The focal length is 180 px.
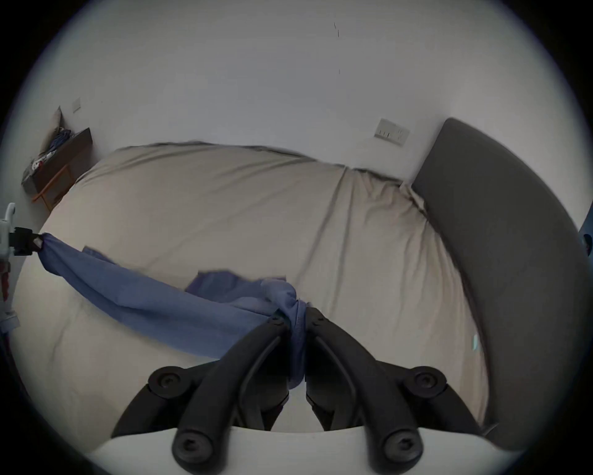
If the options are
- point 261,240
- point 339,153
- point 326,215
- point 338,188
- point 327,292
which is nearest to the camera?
point 327,292

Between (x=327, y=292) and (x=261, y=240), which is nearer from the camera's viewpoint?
(x=327, y=292)

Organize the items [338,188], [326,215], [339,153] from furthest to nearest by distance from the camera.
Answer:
1. [339,153]
2. [338,188]
3. [326,215]

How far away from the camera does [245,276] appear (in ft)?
1.134

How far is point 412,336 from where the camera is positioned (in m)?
0.307

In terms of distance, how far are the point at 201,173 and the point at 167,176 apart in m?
0.143

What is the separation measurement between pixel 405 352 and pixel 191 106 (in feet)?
3.980

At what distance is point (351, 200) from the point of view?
611 mm

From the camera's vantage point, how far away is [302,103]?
24.36 inches

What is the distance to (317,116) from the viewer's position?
0.663m

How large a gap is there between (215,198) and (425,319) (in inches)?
26.64

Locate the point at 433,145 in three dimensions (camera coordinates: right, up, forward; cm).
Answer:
(72.8, 49.0, 65.7)

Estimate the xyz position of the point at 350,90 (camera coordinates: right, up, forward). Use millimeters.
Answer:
(228, 627, 551)

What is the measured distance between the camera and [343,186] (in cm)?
67.3

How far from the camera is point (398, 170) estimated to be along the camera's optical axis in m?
0.813

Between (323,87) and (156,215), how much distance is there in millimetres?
782

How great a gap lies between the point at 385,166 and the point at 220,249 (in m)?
0.879

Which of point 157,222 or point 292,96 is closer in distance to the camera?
point 157,222

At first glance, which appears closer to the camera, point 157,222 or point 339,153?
point 157,222

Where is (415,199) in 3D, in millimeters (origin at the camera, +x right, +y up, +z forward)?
(596, 193, 733)

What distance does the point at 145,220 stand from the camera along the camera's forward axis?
1.235 feet

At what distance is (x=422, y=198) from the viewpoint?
750 mm
